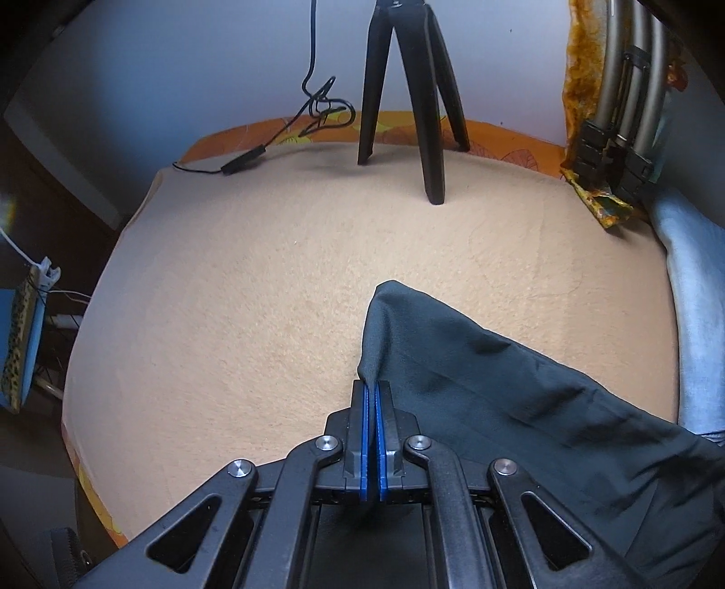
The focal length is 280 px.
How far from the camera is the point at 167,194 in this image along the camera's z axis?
0.325m

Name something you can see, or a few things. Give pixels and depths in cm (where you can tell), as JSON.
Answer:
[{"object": "dark grey-green pants", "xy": [521, 388], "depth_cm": 12.2}, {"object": "black tripod", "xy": [421, 90], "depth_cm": 14.1}, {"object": "black cable", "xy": [244, 160]}, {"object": "orange patterned sheet", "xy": [498, 135], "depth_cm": 23.2}]

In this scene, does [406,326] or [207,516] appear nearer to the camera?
[207,516]

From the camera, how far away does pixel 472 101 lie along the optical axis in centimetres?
21.8

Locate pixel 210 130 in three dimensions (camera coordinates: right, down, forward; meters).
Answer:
(-0.287, -0.343, 0.370)

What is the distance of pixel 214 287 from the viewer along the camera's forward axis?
0.736 feet

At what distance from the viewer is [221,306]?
0.703 ft

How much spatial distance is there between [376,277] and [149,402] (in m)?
0.240

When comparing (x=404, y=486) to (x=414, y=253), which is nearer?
(x=404, y=486)

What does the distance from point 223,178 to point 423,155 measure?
0.258 m

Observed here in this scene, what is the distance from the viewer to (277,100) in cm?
29.7

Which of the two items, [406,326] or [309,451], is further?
[406,326]

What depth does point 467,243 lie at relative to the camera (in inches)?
7.62

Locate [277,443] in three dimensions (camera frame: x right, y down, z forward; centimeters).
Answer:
(-5.8, 8.6, 16.5)

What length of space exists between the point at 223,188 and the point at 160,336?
0.190 meters

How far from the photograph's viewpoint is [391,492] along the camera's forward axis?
0.062 meters

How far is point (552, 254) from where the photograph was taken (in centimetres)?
17.7

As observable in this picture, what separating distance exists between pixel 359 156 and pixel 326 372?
204 mm
